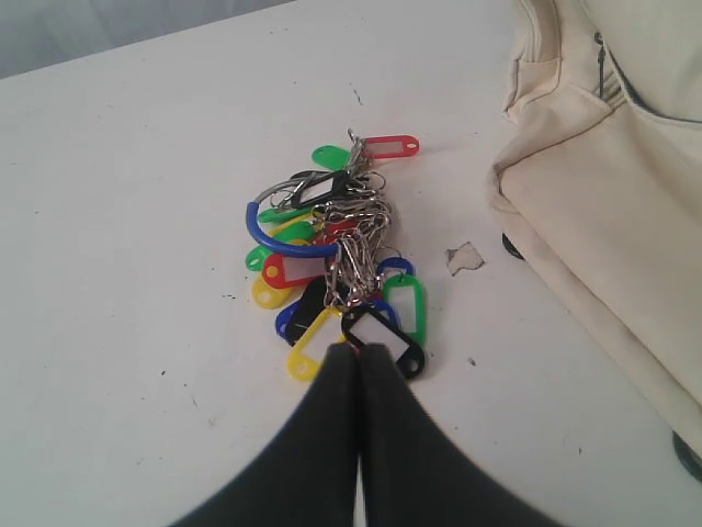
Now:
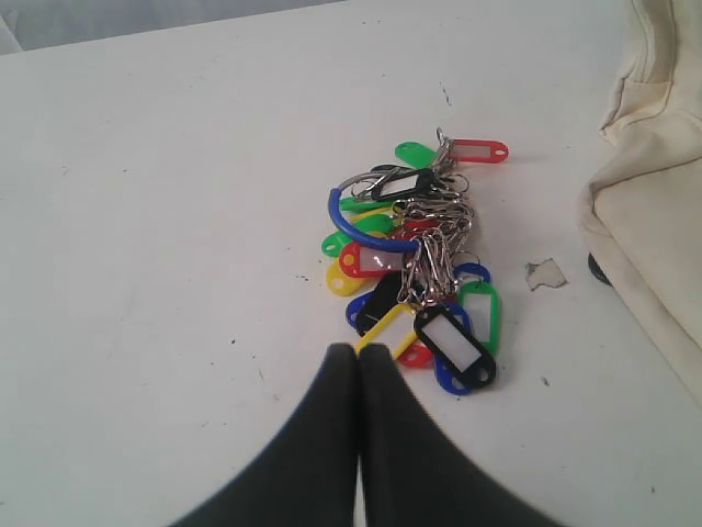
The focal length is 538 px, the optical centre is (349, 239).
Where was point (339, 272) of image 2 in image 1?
[265, 286]
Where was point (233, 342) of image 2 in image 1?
[162, 373]
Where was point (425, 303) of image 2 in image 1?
[350, 304]
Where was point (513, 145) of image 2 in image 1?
[424, 137]
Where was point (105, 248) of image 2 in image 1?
[21, 296]
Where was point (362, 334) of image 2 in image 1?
[292, 344]
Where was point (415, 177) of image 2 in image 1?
[331, 180]
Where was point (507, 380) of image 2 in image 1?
[436, 366]
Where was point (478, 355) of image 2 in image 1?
[406, 346]
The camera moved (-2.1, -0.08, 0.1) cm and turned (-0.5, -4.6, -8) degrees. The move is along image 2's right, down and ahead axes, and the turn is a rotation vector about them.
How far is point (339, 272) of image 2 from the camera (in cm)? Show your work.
In image 1: (265, 286)
Lens distortion: small
With the camera's turn undone = (265, 286) rotated by (0.5, 4.6, 8) degrees = (303, 272)
Shift in x = 303 - 339 = -36 px
Pixels from centre = 303 - 349 = -46 px
Depth = (focal length × move right - pixels from centre × move ahead) / shift = (538 × (-2.1) - (-46) × 0.1) / (-36) = (-1129.8 - (-4.6)) / (-36) = -1125.2 / (-36) = 31.3 cm
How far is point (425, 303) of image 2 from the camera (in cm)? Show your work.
In image 1: (350, 304)
Lens distortion: small
With the camera's turn undone = (350, 304) rotated by (0.5, 4.6, 8) degrees = (384, 302)
Shift in x = 384 - 425 = -41 px
Pixels from centre = 384 - 349 = 35 px
Depth = (focal length × move right - pixels from centre × move ahead) / shift = (538 × (-2.1) - 35 × 0.1) / (-41) = (-1129.8 - 3.5) / (-41) = -1133.3 / (-41) = 27.6 cm
